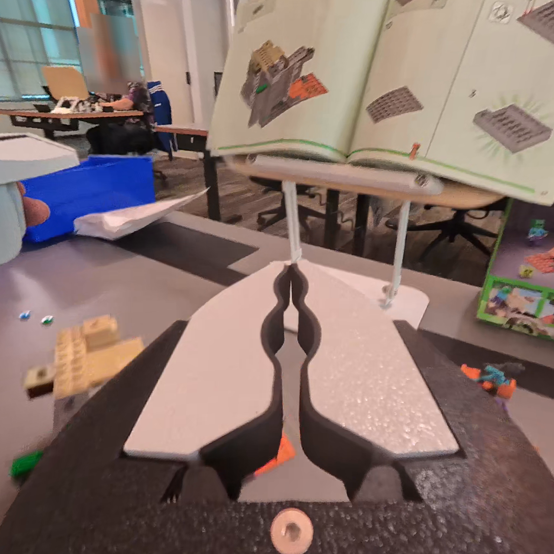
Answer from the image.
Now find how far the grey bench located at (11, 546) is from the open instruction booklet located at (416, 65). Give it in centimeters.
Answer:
36.2
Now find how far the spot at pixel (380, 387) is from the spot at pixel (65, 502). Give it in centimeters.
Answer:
6.1
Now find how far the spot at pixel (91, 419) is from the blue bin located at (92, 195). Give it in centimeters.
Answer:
69.1
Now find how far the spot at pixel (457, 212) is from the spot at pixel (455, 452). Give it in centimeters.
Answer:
243.1
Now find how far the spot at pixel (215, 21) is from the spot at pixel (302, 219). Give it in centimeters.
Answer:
398.2
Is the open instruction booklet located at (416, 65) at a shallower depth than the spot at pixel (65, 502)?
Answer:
No.
